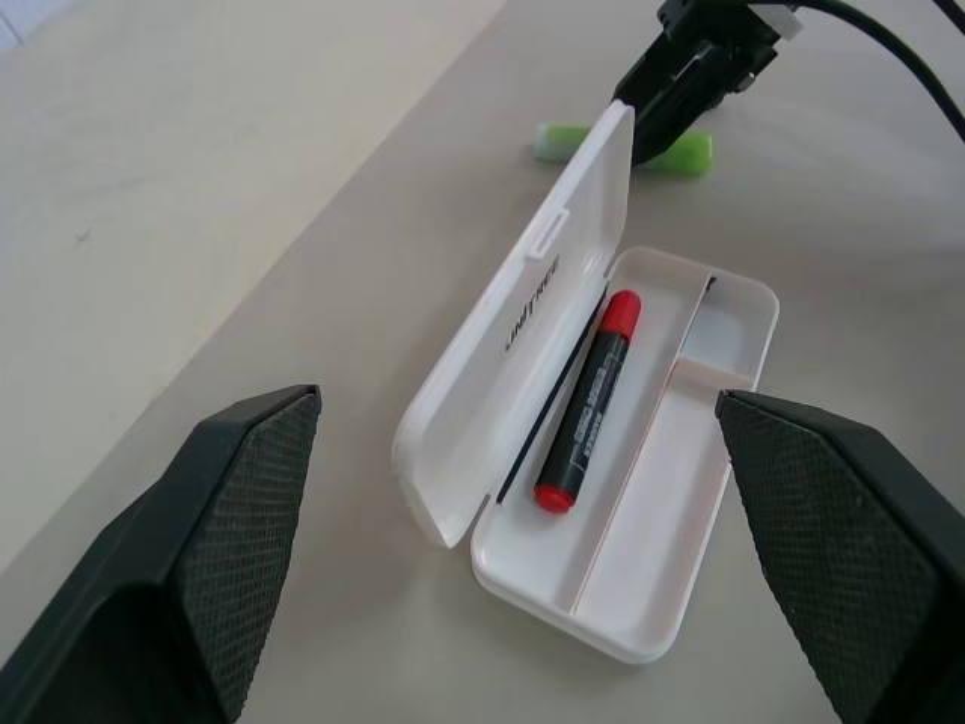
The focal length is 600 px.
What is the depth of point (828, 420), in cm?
7.9
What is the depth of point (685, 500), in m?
0.259
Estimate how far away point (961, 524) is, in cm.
6.1
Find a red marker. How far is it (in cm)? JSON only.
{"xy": [564, 468], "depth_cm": 26.0}
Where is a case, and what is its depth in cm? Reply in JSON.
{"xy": [605, 572], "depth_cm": 24.7}
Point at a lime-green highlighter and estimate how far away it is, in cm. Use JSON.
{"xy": [688, 157], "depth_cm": 36.6}
